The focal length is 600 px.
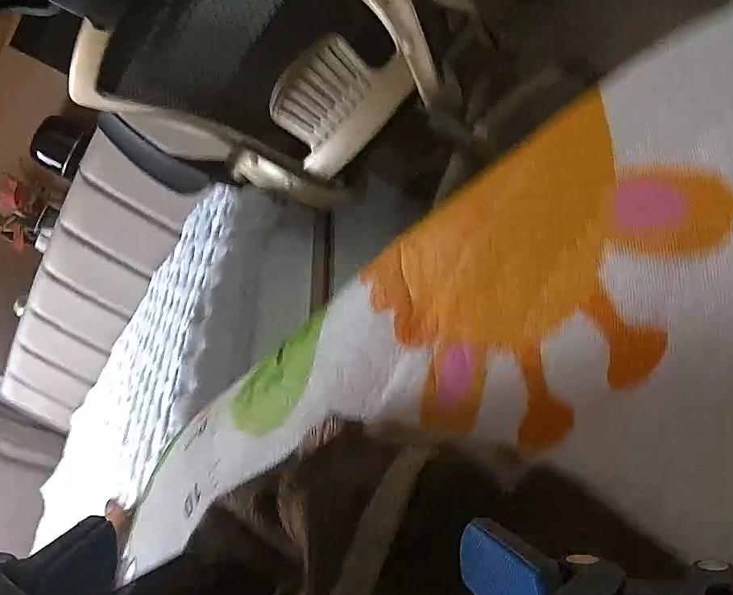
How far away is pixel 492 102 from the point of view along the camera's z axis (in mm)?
1247

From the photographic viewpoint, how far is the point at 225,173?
111.2 centimetres

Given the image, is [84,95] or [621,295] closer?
[621,295]

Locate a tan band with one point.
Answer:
[383,508]

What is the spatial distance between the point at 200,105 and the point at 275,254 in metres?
0.312

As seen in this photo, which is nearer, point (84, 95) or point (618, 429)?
point (618, 429)

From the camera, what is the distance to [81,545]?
0.097m

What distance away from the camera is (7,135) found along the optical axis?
5.982 feet

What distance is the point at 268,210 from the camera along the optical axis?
107.9 cm

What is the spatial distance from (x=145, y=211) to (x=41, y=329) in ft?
2.111

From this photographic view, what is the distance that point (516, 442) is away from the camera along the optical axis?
0.786ft

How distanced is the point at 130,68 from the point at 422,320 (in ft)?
2.697

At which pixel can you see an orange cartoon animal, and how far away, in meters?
(536, 258), 0.273 meters

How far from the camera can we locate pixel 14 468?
2443mm

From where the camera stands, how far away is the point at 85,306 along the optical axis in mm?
1672

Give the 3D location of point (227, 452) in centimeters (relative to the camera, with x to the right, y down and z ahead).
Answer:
(-10.7, 11.9, 44.4)

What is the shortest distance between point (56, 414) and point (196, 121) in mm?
1511

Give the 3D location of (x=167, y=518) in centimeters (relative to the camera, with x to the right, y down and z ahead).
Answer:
(-18.0, 19.9, 49.6)

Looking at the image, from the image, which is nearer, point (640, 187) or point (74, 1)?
point (640, 187)
